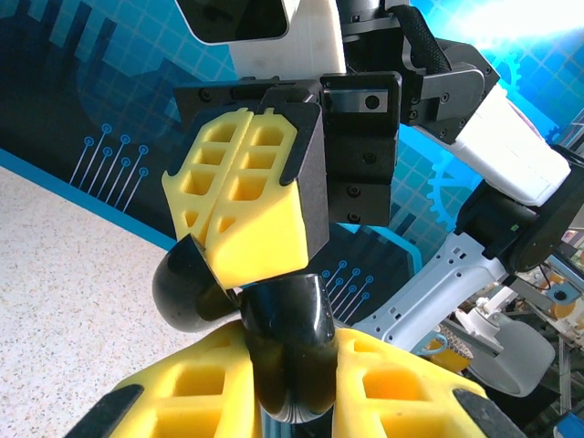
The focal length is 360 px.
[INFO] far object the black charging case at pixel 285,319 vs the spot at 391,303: the spot at 391,303
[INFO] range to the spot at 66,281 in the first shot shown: 470 millimeters
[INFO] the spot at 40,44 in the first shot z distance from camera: 594 millimeters
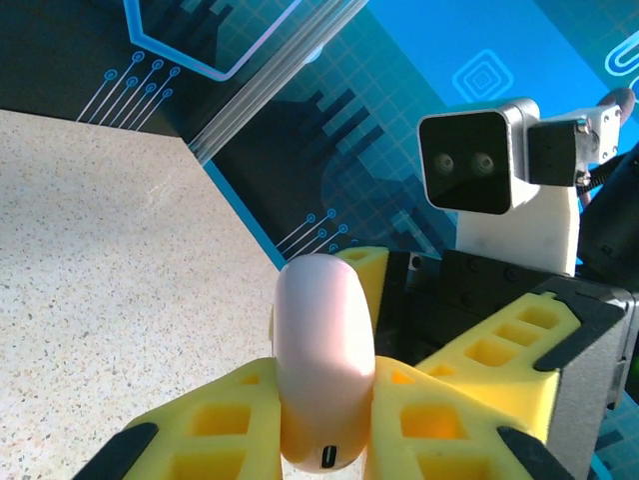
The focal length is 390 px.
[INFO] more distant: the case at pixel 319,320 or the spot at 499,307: the spot at 499,307
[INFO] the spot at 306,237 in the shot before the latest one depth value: 124 millimeters
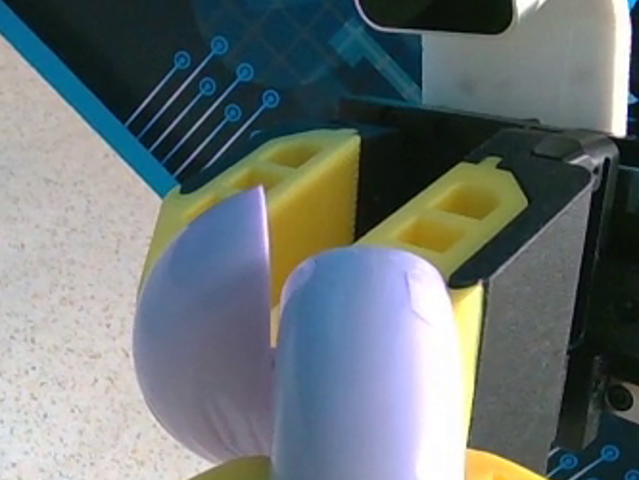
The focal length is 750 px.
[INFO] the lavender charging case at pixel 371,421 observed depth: 71 millimeters
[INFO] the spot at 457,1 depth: 151 millimeters
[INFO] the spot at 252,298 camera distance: 106 millimeters
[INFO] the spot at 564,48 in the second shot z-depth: 592 millimeters
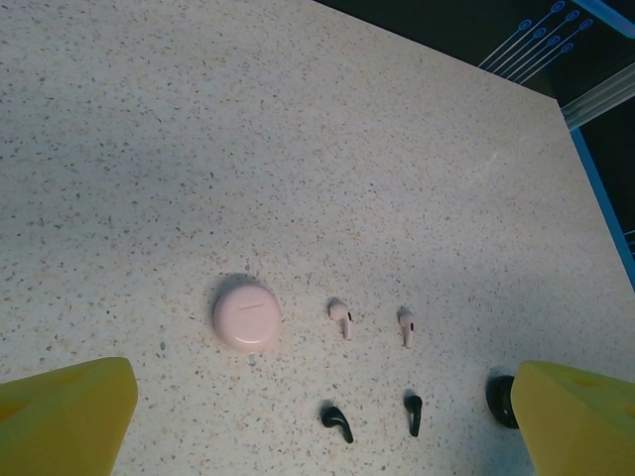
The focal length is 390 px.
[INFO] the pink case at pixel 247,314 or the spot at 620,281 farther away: the spot at 620,281
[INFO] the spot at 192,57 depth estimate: 357 millimeters
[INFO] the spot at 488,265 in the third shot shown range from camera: 110 millimeters
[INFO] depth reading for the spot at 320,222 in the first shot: 140 millimeters
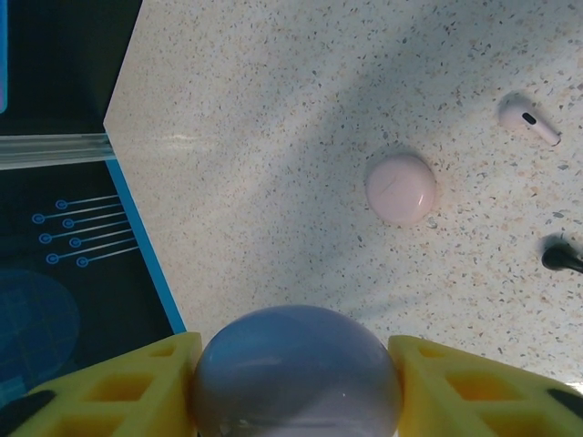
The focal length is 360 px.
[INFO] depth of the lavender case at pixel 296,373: 73 millimeters
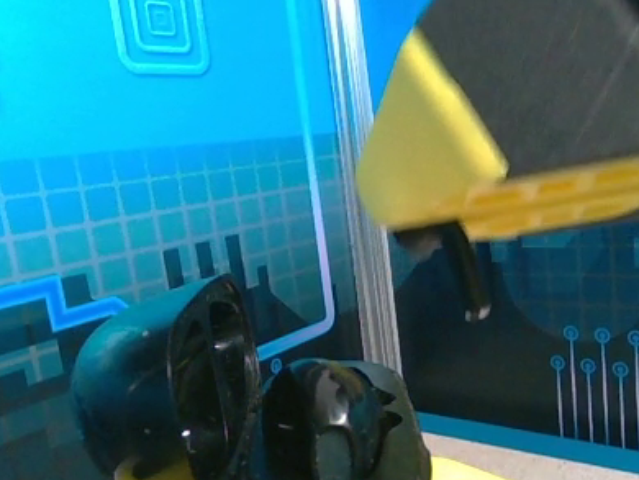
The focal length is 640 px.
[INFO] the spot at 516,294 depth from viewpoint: 784 millimeters
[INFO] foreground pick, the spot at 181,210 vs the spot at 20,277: the spot at 20,277
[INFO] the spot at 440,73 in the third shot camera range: 181 millimeters
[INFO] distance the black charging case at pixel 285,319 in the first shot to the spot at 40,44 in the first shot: 743 millimeters
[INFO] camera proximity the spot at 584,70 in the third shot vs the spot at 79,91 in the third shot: the spot at 584,70 in the third shot
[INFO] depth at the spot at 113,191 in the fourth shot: 280 millimeters
